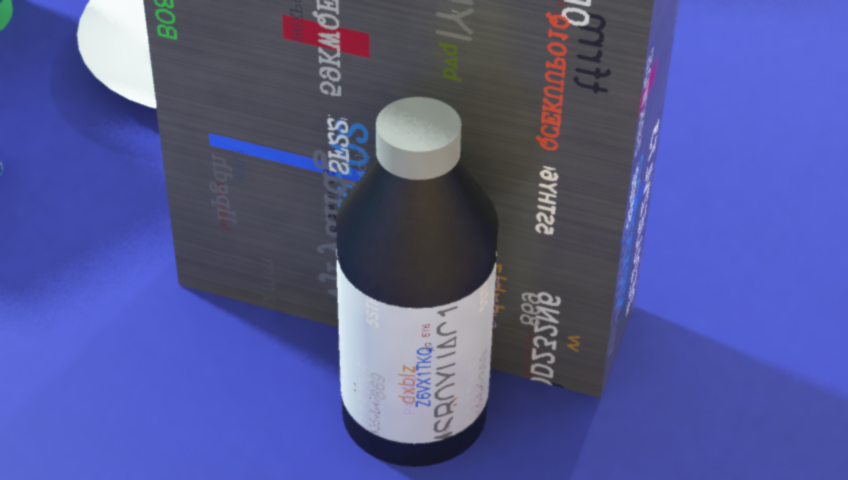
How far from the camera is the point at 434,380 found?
632 millimetres

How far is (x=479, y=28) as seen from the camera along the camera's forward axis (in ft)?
1.922

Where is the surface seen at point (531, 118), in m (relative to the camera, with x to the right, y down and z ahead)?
(0.039, -0.044, 0.605)

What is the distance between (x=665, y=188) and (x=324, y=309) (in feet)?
0.602

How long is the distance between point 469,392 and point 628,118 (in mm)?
131

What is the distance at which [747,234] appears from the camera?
768 millimetres

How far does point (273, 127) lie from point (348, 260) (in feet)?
0.254

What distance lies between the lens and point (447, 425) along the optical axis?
65.3 centimetres

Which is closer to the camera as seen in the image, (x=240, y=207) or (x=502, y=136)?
(x=502, y=136)

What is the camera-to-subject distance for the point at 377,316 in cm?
61.1

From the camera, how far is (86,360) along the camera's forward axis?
2.315 ft

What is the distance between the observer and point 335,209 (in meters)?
0.672

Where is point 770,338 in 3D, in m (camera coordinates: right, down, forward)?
(0.151, 0.043, 0.720)

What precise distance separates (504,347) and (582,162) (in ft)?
0.370

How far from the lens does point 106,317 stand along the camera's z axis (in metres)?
0.724

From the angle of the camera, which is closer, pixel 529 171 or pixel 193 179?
pixel 529 171

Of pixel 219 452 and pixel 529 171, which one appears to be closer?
pixel 529 171
